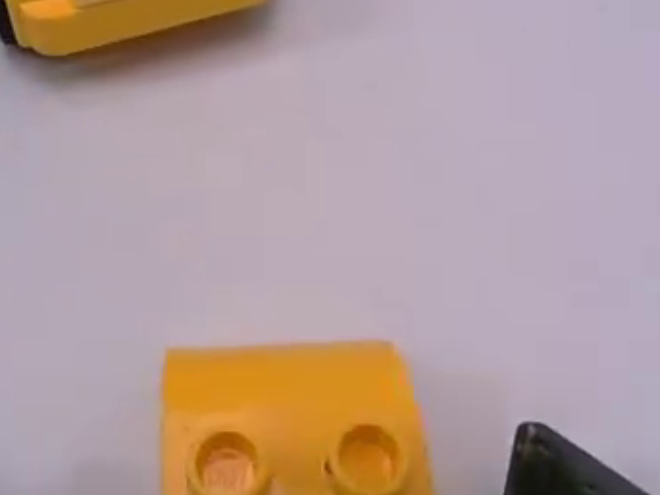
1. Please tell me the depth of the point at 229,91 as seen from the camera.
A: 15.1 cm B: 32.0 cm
A
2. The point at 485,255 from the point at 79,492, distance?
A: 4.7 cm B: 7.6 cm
B
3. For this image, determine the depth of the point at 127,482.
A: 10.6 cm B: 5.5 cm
A
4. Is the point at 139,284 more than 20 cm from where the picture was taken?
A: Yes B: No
B
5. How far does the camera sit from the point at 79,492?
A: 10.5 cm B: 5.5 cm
A
